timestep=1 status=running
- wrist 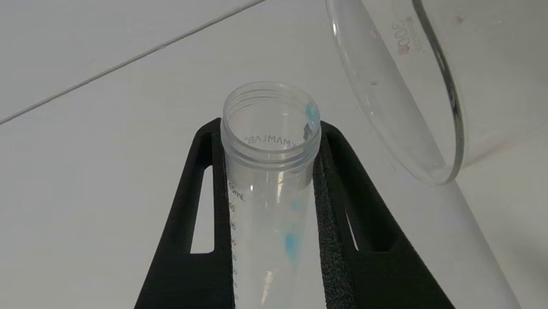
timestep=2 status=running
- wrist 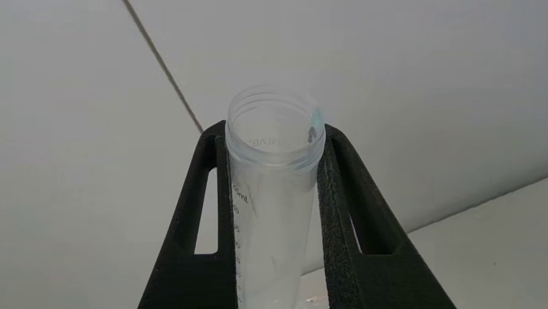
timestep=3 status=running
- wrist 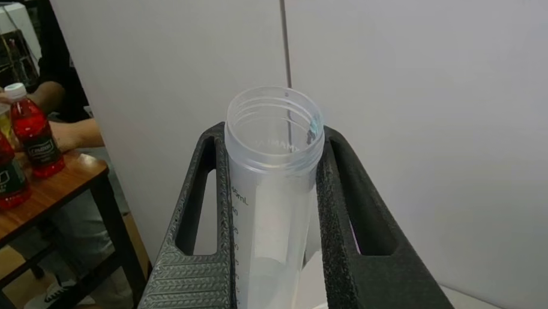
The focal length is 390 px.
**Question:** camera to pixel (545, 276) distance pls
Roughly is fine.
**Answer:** 0.37m or so.

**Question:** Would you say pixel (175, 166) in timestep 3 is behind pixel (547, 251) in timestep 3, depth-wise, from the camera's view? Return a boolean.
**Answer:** true

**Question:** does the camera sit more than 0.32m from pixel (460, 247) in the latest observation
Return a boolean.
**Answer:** true

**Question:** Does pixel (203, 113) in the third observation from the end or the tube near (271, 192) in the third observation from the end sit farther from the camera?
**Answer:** I'd go with pixel (203, 113) in the third observation from the end.

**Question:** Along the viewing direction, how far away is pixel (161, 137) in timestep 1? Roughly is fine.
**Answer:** Around 0.41m.

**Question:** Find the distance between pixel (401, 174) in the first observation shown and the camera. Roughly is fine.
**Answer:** It's roughly 0.40m from the lens.

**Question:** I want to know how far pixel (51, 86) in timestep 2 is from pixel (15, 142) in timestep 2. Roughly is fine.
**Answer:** Roughly 0.07m.

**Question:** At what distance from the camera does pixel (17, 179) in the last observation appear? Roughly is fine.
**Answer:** Approximately 0.67m.

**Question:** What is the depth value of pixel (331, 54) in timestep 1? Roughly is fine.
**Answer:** 0.42m, roughly.

